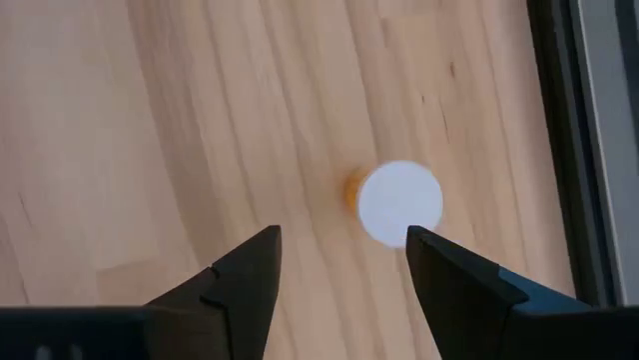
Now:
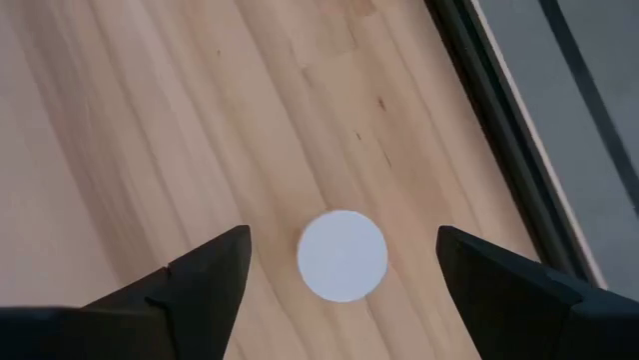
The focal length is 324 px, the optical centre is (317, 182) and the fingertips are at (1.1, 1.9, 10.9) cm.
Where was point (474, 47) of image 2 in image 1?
[564, 33]
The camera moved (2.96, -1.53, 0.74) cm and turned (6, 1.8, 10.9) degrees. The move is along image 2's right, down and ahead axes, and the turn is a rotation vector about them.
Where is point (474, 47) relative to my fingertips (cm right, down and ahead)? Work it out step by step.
Same point in image 1: (564, 33)
Lens distortion: small
Corrected for the turn = (564, 33) rotated by (-6, -1.8, -10.9) degrees = (510, 35)
Shift in x = 510 − 474 = 36 px
Pixels from centre = 510 − 317 = 193 px
Depth = (focal length × move right − pixels from centre × move ahead) ÷ shift = (324 × 2.96 − 193 × 0.74) ÷ 36 = (959.04 − 142.82) ÷ 36 = 816.22 ÷ 36 = 22.7 cm
Right of the camera ≈ 11.1 cm
Down from the camera ≈ -9.6 cm
From the fingertips = (right, down, depth) − fingertips = (11.1, -9.6, 22.7) − (1.1, 1.9, 10.9) = (10.0, -11.5, 11.8) cm
Is that point where the fingertips would close? no
